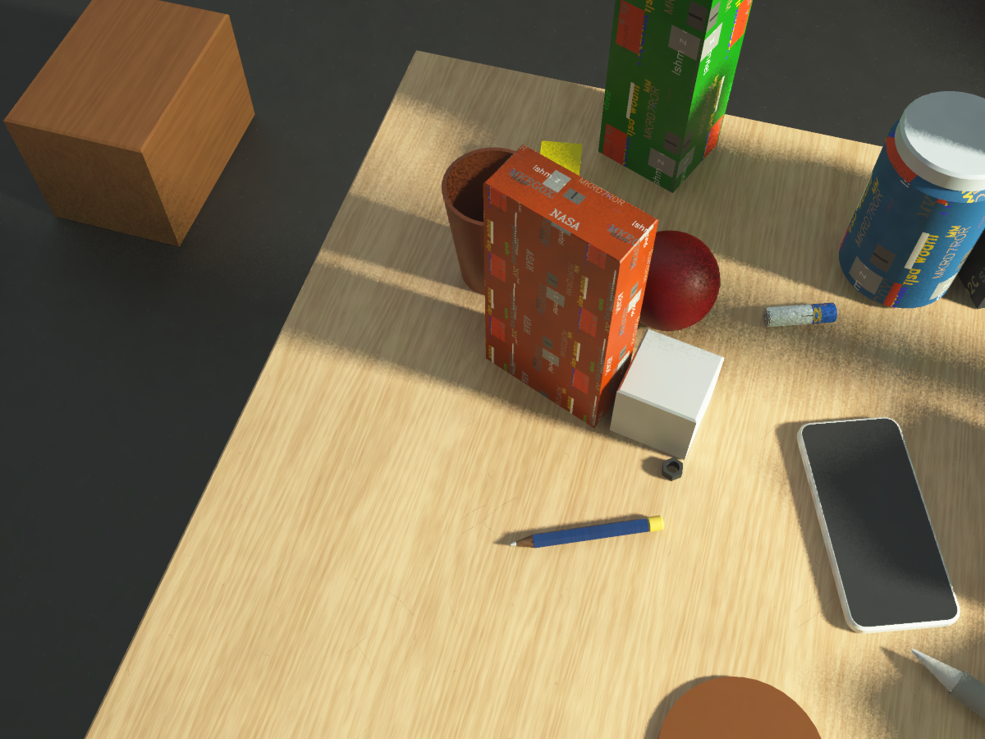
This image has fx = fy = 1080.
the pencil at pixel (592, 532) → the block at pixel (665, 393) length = 100 mm
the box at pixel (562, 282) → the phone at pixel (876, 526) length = 261 mm
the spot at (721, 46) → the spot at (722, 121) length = 107 mm
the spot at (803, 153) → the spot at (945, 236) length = 187 mm
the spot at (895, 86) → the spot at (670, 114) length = 1591 mm
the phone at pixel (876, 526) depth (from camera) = 692 mm
